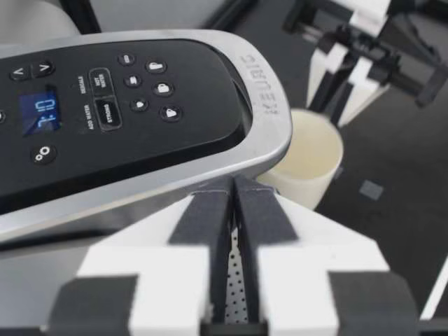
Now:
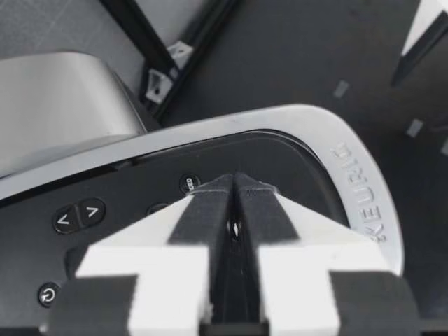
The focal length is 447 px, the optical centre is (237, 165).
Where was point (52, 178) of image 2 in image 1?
[15, 51]
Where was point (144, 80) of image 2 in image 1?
hidden
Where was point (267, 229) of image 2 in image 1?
on the gripper
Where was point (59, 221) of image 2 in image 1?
[15, 72]
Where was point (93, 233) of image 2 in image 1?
[42, 81]
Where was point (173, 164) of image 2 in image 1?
[115, 47]
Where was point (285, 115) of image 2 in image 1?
[206, 33]
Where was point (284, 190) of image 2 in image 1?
[200, 70]
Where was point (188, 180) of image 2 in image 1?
[125, 57]
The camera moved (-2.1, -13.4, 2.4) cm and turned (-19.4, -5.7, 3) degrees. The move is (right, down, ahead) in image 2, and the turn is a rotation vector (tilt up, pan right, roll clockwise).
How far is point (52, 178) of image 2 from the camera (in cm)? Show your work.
Match in image 1: (15, 51)
Lens distortion: small
Corrected for the turn = (15, 51) rotated by (19.4, 5.7, -3) degrees = (29, -109)
Shift in y = -109 - 178 = -287 px
Pixels from centre = -109 - 165 = -274 px
Depth = (focal length × move down - pixels from centre × move ahead) / shift = (447 × (-13.4) - (-274) × 2.4) / (-287) = (-5989.8 - (-657.6)) / (-287) = -5332.2 / (-287) = 18.6 cm
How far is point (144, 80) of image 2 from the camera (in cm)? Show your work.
Match in image 1: hidden, so can't triangulate
Depth ≈ 47.7 cm
